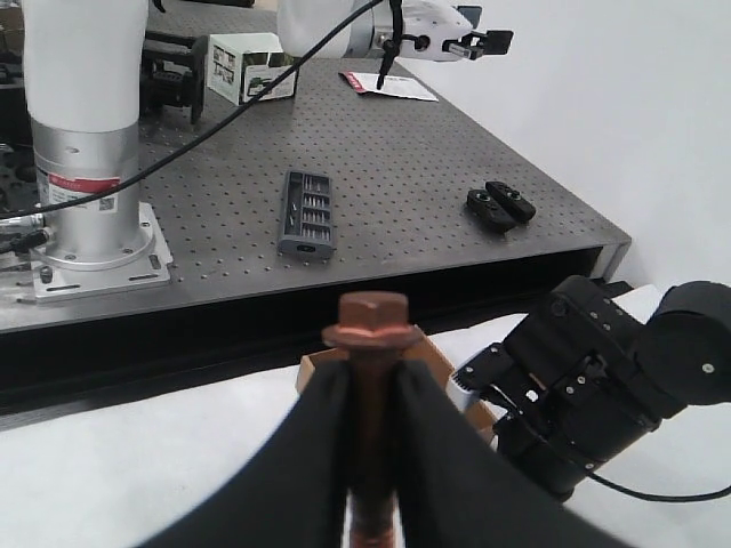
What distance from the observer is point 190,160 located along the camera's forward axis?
801 millimetres

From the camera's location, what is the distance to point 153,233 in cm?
63.5

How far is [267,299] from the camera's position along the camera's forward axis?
0.625 m

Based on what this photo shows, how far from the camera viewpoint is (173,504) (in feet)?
1.528

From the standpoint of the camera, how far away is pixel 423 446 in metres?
0.083

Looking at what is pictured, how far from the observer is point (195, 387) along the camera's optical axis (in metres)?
0.563

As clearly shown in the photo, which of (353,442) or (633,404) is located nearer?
(353,442)

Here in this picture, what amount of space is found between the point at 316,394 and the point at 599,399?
1.049 ft

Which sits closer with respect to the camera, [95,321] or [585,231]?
[95,321]

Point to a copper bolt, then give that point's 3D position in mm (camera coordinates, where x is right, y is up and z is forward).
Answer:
(368, 331), at (0, -16, 108)

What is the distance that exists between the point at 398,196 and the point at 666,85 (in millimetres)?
425

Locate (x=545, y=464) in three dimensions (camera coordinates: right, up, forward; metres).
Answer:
(0.120, -0.144, 0.381)

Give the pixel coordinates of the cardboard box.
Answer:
(311, 370)

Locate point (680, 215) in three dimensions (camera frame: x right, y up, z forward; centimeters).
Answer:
(46.7, 5.1, 84.7)

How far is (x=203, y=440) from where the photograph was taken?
0.518 meters

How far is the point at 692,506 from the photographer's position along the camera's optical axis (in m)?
0.579

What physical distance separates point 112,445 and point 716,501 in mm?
600

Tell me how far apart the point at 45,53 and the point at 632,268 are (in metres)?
0.858

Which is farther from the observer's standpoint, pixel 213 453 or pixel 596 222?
pixel 596 222
